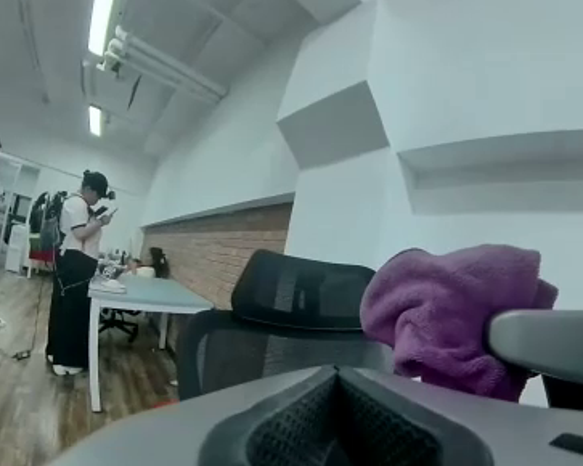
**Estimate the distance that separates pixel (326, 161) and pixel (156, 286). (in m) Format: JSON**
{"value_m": 1.867}

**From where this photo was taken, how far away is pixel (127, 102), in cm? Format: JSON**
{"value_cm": 291.9}

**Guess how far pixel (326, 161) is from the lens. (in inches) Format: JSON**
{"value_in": 34.8}

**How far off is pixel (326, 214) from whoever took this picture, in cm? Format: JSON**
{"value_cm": 82.4}

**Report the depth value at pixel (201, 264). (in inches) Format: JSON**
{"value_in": 82.4}

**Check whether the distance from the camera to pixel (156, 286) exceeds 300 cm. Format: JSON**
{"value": false}

